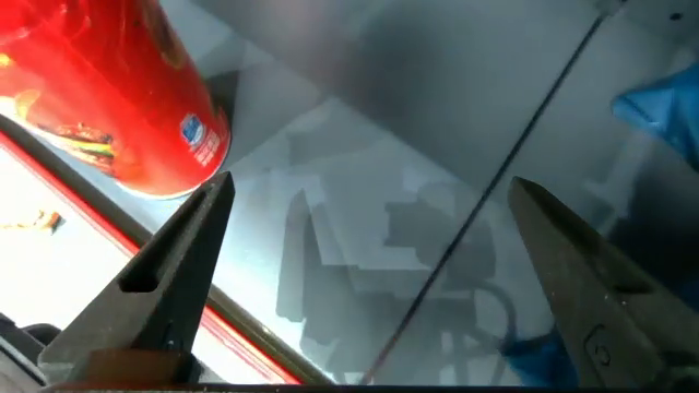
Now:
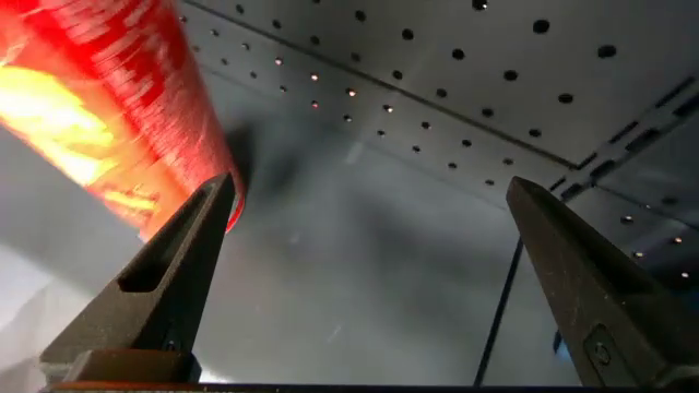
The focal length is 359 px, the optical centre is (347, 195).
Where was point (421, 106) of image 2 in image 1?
out of view
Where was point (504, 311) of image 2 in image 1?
[557, 86]
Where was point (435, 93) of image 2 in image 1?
out of view
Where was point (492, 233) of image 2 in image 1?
[558, 23]
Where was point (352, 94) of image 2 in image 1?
out of view
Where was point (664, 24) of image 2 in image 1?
out of view
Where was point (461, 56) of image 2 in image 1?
out of view
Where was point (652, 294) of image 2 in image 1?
on the gripper
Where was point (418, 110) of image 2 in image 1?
out of view
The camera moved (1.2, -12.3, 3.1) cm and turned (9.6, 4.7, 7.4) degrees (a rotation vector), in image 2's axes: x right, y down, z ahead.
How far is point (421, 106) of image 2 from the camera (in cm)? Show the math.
In image 1: out of view, so can't triangulate
Depth ≈ 21.3 cm
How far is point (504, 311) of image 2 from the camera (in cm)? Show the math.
In image 1: (557, 86)
Lens distortion: small
With the camera's turn undone = (557, 86) rotated by (-9.6, -4.7, -7.4) degrees = (501, 130)
Parallax in y = 130 - 311 = -181 px
Pixels from centre = 130 - 195 = -65 px
Depth = (focal length * move down - pixels from centre * move ahead) / parallax = (359 * (-12.3) - (-65) * 3.1) / (-181) = (-4415.7 - (-201.5)) / (-181) = -4214.2 / (-181) = 23.3 cm
